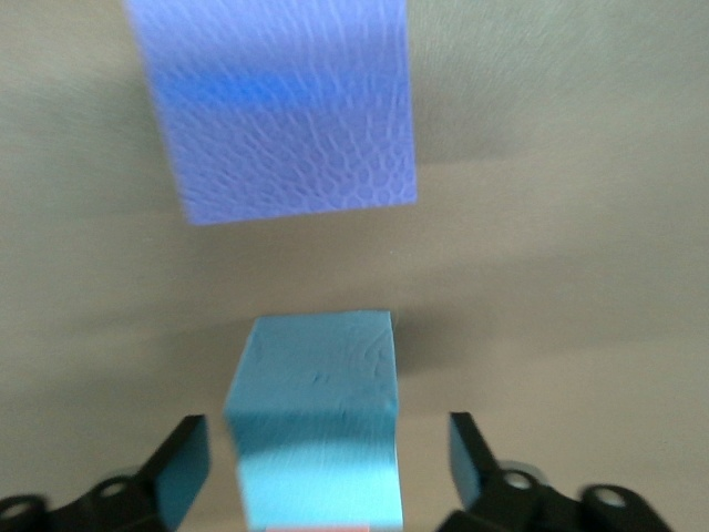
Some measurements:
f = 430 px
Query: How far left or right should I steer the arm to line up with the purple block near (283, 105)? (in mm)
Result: The off-center distance of the purple block near (283, 105) from the gripper centerline is 7 mm left.
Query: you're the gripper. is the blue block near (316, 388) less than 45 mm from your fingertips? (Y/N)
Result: Y
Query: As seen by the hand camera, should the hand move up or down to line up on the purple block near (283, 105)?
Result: To face the purple block near (283, 105) head-on, the arm should shift in its camera frame up.
